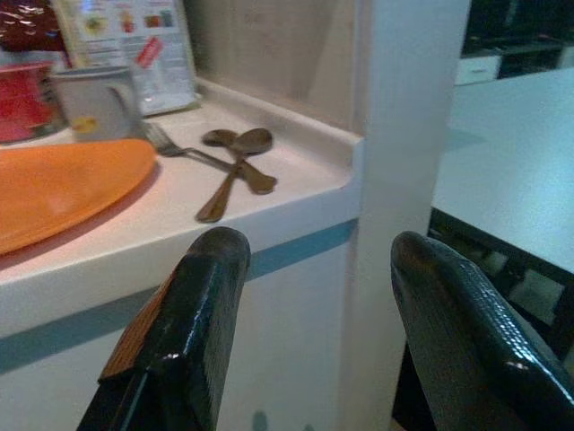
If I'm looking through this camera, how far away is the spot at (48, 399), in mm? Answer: 256 mm
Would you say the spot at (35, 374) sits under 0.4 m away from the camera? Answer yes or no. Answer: yes
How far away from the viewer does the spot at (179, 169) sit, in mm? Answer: 339 mm
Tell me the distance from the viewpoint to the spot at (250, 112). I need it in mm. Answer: 438 mm
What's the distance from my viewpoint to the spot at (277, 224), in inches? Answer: 11.1 in
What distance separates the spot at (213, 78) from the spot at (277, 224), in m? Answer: 0.354 m
